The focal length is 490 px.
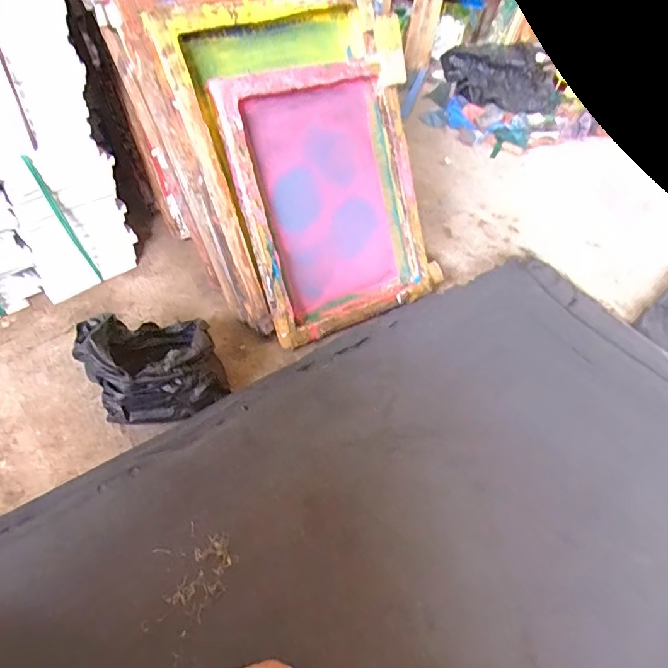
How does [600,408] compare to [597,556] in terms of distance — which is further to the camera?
[600,408]

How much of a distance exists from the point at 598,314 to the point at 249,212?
1.904 ft

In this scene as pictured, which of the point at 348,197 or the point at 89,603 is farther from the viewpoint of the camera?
the point at 348,197

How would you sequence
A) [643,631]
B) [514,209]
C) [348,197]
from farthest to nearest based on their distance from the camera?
[514,209] → [348,197] → [643,631]

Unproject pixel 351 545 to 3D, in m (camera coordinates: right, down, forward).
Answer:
(0.019, 0.237, 0.544)

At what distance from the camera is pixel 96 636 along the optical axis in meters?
0.468

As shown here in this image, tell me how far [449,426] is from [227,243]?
15.99 inches

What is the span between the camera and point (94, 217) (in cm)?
78.8

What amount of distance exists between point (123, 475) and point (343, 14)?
0.693 meters

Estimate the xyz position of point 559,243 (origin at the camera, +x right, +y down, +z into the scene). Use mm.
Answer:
(457, -183, 982)

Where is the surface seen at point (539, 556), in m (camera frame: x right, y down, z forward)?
(0.238, 0.258, 0.563)

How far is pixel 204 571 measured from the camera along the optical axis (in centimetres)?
51.2

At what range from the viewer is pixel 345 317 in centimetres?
80.6

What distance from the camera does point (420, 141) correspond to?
1179 millimetres

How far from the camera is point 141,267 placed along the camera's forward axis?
86.8cm

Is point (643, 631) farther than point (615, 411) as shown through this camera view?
No

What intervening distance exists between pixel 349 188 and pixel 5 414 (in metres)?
0.605

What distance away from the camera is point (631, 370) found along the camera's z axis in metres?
0.725

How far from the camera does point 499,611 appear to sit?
525 millimetres

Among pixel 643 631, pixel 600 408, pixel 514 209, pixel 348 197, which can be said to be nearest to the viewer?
pixel 643 631

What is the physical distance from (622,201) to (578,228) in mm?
157

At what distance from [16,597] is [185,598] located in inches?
6.32

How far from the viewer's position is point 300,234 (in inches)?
30.05
